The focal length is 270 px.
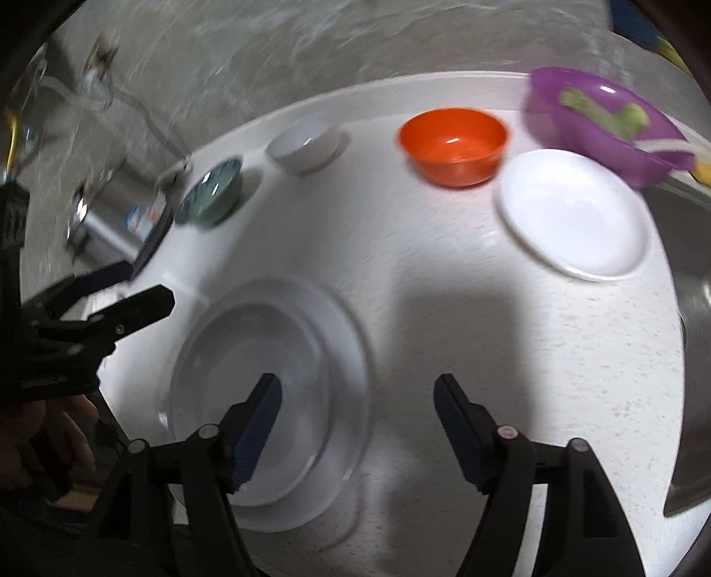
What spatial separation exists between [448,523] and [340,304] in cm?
18.7

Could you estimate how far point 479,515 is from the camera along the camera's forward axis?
119 millimetres

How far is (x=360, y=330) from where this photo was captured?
0.207 m

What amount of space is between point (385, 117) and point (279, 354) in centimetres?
36.8

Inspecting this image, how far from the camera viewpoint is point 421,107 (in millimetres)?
309

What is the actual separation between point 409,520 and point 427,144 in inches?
13.29

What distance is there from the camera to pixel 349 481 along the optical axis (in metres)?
0.159

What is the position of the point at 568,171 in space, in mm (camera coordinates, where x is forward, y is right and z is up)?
(176, 204, 130)

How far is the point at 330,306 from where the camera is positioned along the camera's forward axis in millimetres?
207

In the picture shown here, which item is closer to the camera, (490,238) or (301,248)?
(490,238)

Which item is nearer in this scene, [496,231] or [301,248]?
[496,231]

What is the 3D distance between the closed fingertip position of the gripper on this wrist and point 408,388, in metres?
0.061

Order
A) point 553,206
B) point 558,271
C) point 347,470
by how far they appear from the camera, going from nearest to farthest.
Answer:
point 347,470, point 558,271, point 553,206

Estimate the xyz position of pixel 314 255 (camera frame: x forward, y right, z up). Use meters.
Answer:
(0.260, -0.041, 0.050)

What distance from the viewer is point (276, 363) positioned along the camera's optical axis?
0.722ft

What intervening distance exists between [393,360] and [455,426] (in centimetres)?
10.4

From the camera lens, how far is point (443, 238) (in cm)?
21.5

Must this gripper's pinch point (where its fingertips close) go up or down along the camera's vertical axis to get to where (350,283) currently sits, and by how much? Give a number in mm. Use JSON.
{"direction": "up", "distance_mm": 56}

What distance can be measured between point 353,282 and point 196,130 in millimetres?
549

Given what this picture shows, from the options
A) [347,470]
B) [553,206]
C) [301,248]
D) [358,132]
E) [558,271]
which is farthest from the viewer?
[358,132]

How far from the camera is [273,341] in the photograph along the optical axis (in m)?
0.229

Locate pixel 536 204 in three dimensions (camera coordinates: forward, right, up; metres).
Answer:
(0.194, 0.164, 0.093)

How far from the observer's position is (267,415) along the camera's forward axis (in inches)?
3.66

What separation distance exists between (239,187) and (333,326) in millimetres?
284

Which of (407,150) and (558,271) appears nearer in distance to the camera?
(558,271)

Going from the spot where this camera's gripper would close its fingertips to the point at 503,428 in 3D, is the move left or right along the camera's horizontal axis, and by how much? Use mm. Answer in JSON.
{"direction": "right", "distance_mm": 46}

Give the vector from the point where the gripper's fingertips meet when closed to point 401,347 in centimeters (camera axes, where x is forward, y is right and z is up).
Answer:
(6.0, 3.2, 0.7)
